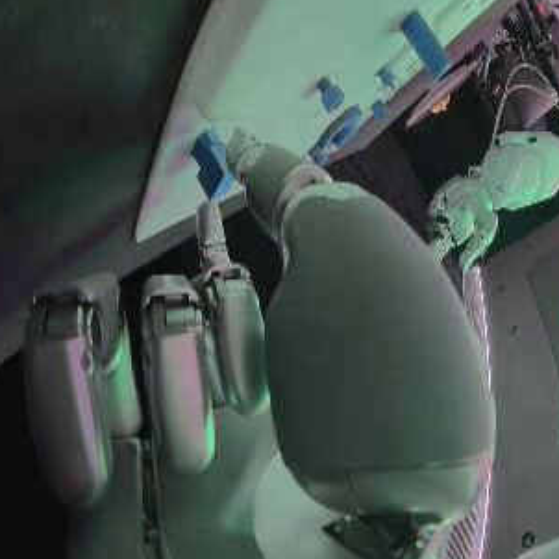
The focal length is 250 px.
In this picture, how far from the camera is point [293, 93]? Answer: 118 mm.
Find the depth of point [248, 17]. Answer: 61 mm.
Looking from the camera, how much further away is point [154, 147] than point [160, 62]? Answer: 38 mm.
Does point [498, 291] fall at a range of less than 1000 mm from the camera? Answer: No.
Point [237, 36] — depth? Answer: 66 mm.
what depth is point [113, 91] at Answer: 66 mm.
